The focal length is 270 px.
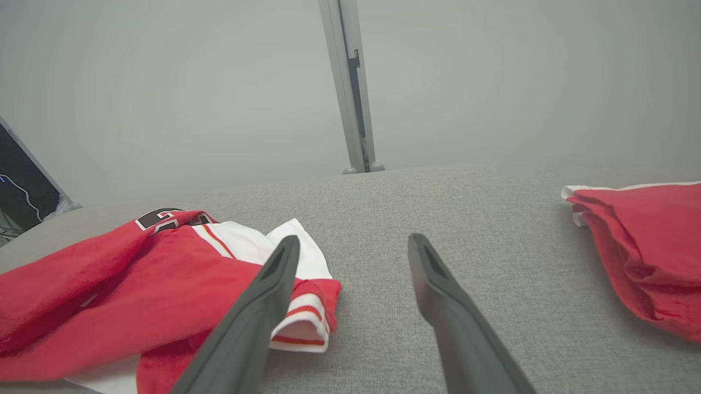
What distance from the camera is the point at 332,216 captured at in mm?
312

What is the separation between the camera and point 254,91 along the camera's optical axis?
62.6 cm

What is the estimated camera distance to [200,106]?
65.7 centimetres

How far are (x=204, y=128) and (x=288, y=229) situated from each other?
0.58 metres

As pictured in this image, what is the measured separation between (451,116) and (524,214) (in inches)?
16.72

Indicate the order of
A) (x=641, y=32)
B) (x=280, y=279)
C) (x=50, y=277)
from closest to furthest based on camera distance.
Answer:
(x=280, y=279) < (x=50, y=277) < (x=641, y=32)

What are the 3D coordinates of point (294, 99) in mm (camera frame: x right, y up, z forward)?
(-129, 270, 628)

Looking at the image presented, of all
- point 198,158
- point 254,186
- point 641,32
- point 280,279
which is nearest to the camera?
point 280,279

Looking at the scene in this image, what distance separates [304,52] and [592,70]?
0.59 meters

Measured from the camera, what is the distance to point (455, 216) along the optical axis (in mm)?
277

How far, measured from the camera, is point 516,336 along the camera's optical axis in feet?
0.56

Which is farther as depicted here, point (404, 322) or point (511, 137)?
point (511, 137)

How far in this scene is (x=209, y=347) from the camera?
0.06 m

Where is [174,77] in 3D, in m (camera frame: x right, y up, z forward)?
(-0.410, 0.323, 0.621)

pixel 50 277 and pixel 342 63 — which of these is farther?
pixel 342 63

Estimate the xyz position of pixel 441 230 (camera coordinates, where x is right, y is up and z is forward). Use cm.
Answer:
(8.9, -1.4, 26.2)

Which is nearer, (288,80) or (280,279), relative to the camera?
(280,279)

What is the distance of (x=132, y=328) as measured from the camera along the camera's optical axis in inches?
6.99

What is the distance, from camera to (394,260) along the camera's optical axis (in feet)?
0.78

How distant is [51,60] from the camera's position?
0.61 m

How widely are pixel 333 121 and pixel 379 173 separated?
300 millimetres

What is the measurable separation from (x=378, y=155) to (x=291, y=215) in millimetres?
427
